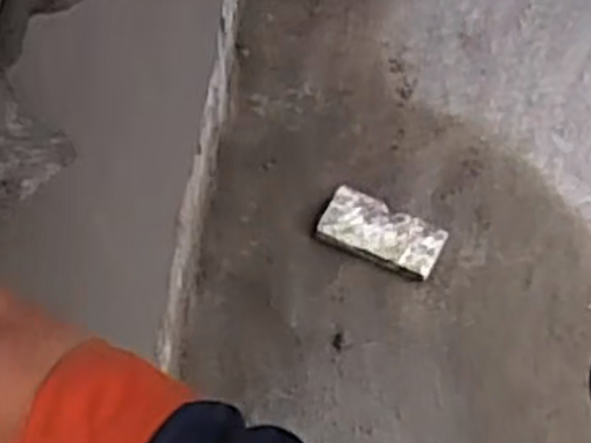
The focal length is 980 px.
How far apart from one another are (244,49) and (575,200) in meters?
0.676

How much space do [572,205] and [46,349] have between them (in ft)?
4.500

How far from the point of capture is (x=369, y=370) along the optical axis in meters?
1.537

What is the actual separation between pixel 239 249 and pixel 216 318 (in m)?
0.125

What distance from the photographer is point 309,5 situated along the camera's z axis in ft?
6.363

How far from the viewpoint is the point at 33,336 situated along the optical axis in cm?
43.8

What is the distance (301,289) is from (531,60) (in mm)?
675

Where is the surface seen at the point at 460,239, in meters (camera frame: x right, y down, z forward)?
(0.275, 0.030, 1.626)

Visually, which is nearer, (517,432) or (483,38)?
(517,432)

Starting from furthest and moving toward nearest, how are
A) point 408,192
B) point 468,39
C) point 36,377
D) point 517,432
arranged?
point 468,39 > point 408,192 > point 517,432 > point 36,377

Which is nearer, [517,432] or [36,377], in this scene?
[36,377]

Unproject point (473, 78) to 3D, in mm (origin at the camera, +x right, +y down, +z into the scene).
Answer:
(335, -269, 1843)

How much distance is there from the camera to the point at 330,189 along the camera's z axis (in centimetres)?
171.4

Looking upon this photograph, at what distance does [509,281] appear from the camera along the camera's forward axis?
1.610 metres

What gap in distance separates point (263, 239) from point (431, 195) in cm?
30.0

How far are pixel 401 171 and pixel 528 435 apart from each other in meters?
0.505

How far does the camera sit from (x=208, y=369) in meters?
1.510

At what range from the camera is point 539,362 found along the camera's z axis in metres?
1.553

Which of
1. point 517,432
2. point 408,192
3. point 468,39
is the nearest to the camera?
point 517,432

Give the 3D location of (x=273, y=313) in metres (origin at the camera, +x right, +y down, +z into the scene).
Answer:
(-0.035, 0.147, 1.557)

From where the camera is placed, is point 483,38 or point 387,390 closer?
point 387,390

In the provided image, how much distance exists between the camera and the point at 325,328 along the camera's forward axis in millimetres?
1556

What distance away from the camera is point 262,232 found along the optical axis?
1644mm
